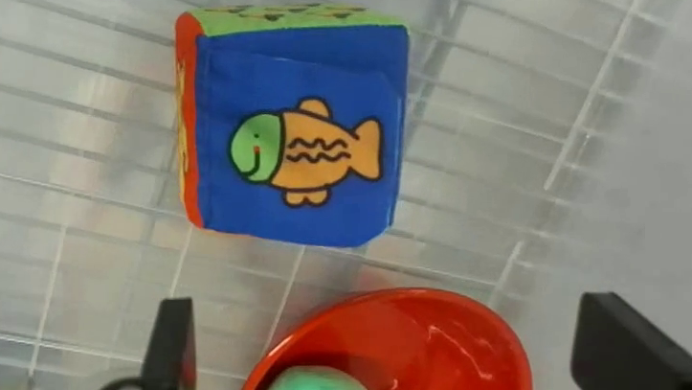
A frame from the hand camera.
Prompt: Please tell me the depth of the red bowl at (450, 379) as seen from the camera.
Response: It's about 41.4 cm away.

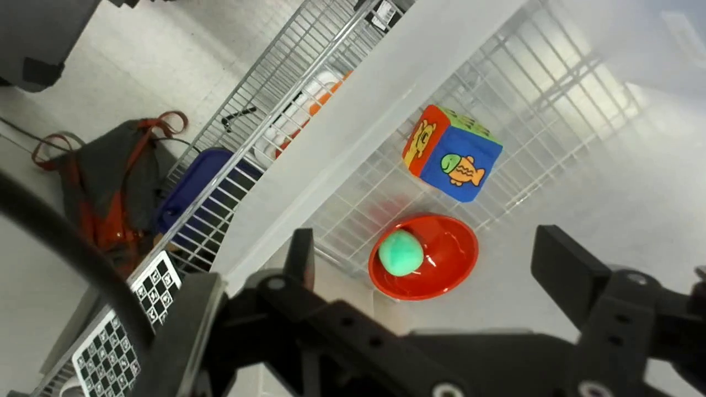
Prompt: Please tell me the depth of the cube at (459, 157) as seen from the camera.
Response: It's about 46.4 cm away.

